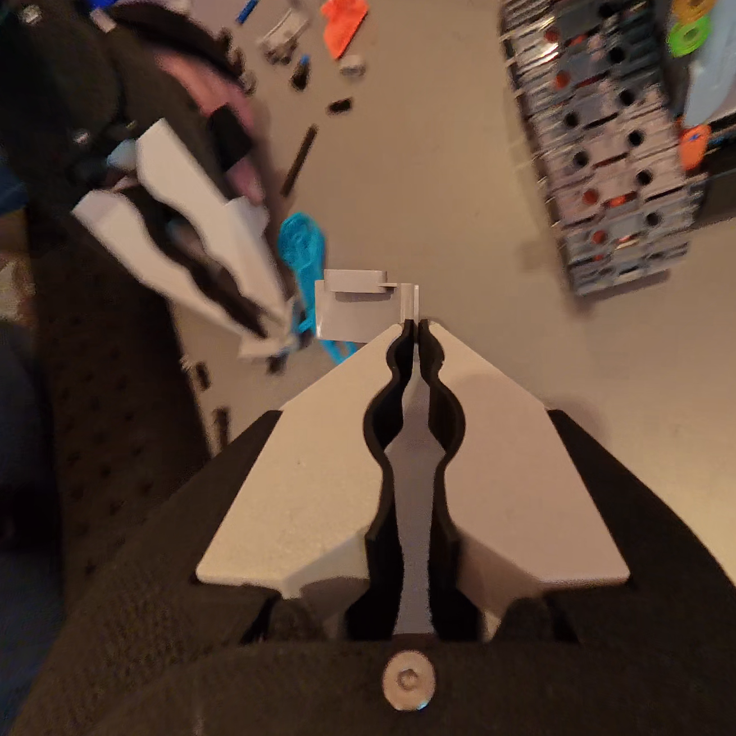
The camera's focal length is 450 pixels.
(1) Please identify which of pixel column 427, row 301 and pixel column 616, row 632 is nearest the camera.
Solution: Pixel column 616, row 632
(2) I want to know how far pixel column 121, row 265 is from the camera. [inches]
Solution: About 9.4 inches
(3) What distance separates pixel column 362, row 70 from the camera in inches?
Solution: About 10.9 inches
